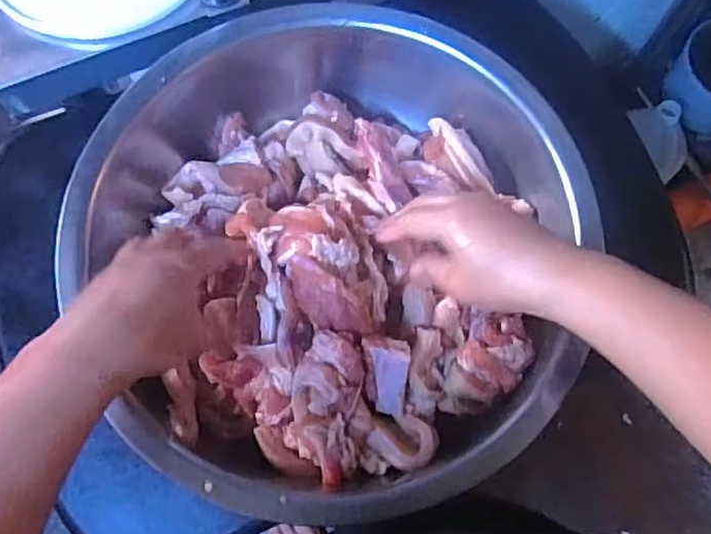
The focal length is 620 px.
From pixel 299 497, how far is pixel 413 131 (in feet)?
1.152

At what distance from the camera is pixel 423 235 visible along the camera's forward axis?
16.23 inches

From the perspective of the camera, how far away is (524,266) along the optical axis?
36.7cm

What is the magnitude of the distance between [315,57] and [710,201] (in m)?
0.855

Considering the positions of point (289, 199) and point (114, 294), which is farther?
point (289, 199)

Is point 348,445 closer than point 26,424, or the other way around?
point 26,424

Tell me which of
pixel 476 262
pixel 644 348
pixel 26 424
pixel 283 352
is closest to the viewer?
pixel 26 424

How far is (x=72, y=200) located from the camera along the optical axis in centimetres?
45.9

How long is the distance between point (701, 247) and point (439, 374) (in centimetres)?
95.9

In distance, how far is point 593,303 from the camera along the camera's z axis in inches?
13.55

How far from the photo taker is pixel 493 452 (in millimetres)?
422

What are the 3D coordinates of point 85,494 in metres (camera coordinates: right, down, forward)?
(-0.226, 0.189, 0.530)

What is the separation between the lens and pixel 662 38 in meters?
1.084

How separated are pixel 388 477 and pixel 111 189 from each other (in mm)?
334

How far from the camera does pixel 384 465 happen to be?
445 millimetres

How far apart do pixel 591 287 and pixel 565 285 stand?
15mm

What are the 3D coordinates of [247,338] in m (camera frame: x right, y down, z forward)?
(-0.081, 0.054, 0.470)

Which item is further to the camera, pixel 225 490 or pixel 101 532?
pixel 101 532

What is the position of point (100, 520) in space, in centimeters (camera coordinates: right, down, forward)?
(-21.1, 20.9, 52.5)

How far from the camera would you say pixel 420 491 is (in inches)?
16.55

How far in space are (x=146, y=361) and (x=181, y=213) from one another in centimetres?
20.1

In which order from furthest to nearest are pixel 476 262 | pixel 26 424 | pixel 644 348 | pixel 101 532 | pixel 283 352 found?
pixel 101 532
pixel 283 352
pixel 476 262
pixel 644 348
pixel 26 424

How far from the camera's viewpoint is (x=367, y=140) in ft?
1.716
